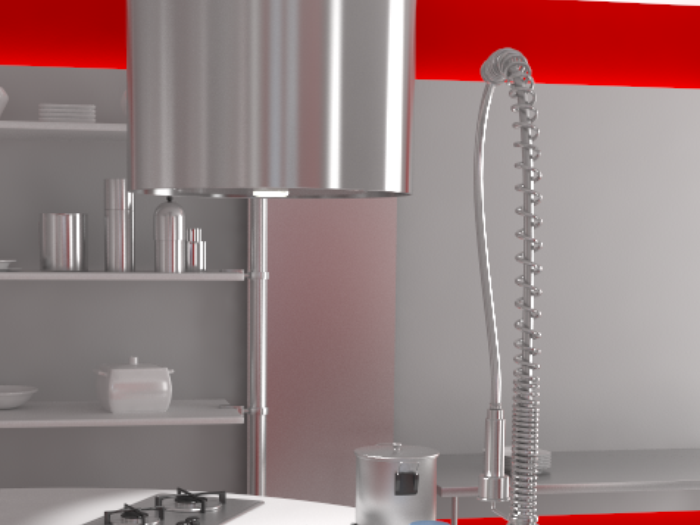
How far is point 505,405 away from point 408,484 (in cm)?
272

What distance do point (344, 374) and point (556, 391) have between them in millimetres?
937

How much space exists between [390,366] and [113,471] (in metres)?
1.18

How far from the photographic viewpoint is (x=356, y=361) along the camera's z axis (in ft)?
17.1

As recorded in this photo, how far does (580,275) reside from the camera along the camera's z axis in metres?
5.50

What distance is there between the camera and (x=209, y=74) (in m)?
2.68

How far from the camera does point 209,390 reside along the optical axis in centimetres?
516

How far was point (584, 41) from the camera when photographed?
19.0 ft

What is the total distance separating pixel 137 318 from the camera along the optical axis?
5096 mm

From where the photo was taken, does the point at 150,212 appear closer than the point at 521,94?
No

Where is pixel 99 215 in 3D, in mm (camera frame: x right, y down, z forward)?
(-971, -181, 5060)

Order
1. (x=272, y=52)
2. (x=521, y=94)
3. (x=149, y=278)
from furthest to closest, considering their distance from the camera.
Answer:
(x=149, y=278), (x=272, y=52), (x=521, y=94)

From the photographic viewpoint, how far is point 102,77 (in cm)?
505

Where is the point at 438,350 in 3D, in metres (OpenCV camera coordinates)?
(0.37, 0.36, 5.37)

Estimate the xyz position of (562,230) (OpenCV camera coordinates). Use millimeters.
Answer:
(883, -131, 5479)

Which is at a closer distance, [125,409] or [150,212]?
[125,409]

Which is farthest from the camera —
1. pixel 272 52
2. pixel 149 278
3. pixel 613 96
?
pixel 613 96

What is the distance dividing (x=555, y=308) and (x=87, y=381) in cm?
195

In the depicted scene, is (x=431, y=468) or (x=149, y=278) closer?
(x=431, y=468)

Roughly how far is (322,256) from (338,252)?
0.07 metres

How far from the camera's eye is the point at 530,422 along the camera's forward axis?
5.43 ft

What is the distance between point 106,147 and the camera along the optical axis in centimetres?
506

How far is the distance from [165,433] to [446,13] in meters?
2.14
